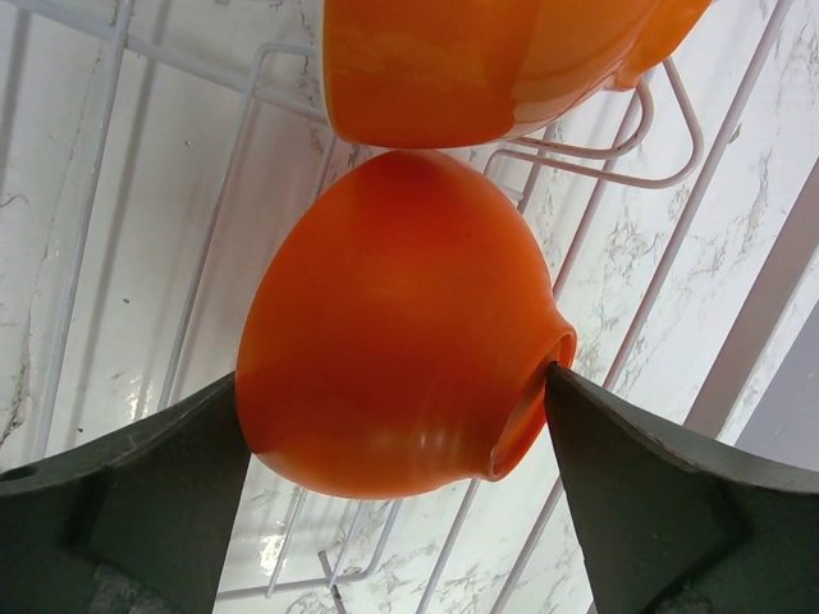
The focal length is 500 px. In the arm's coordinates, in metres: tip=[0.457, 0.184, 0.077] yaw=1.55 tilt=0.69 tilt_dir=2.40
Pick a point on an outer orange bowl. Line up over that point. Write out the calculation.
Outer orange bowl: pixel (425, 73)
Where the gripper would land: (400, 378)
Gap right in the picture ~ -0.015 m, ignoring height (the point only appears right of the landing spot because of the viewpoint)
Gap up in the picture ~ 0.080 m
Picture right, in the arm's axes = (cos(yaw), sin(yaw)) = (cos(1.55), sin(1.55)) = (0.021, 1.000)
Picture up, in the arm's axes = (-sin(yaw), cos(yaw)) = (-1.000, 0.021)
Move = gap right * picture right + gap up * picture up = -0.015 * (0.021, 1.000) + 0.080 * (-1.000, 0.021) = (-0.080, -0.013) m
Goal = tip + move = (0.457, 0.184) + (-0.080, -0.013) = (0.377, 0.171) m
Distance to move = sqrt((-0.080)**2 + (-0.013)**2) = 0.081 m
Lined up before the move (within 0.02 m)? 0.081 >= 0.02, so no
